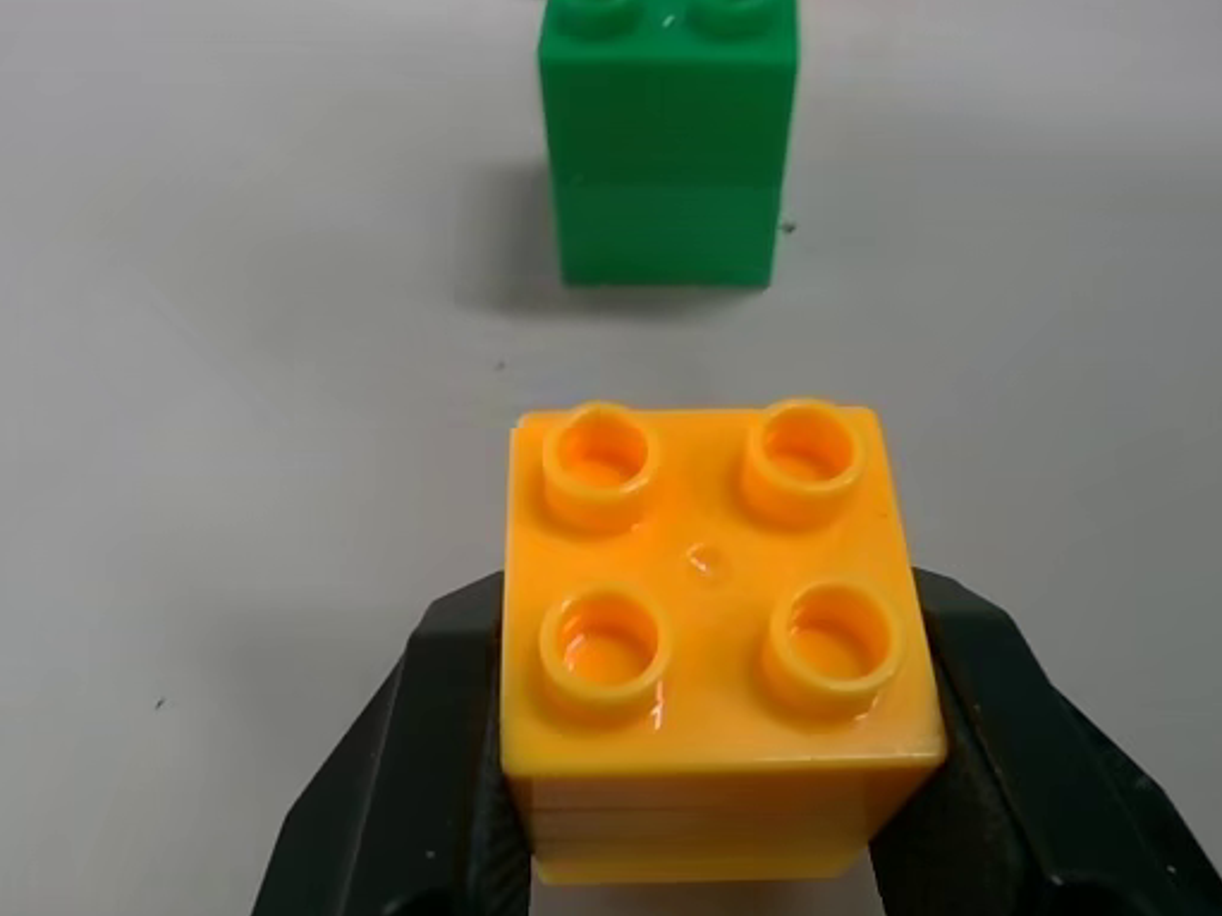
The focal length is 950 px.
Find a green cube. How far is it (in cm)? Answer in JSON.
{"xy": [666, 63], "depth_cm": 10.8}
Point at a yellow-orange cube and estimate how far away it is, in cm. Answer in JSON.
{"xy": [721, 711], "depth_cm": 6.9}
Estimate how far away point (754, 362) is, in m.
0.135
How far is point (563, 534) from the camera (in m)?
0.078
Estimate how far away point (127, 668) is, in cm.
11.7
